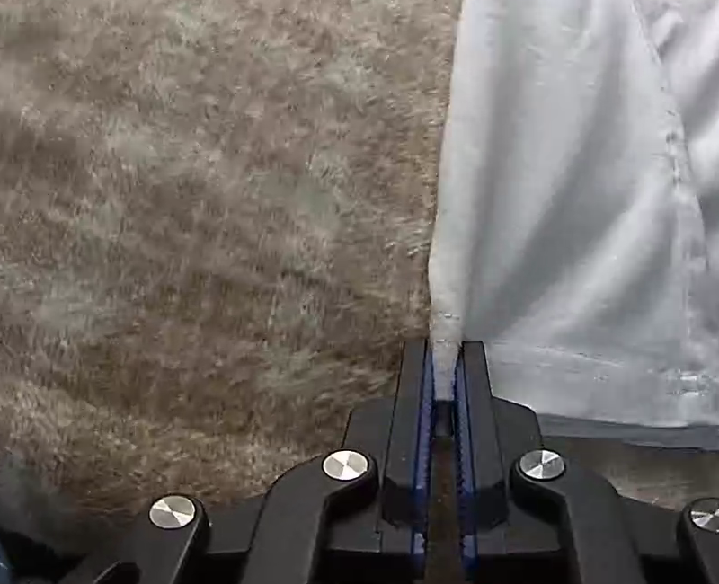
| camera distance the white shirt at 572,144 minus the brown blanket at 75,53 | 61 millimeters. |
| nearer item, pixel 277,87 vs pixel 437,102 | Pixel 277,87. |
| range to pixel 689,230 | 184 millimeters. |
| pixel 252,237 camera range | 119 millimeters. |
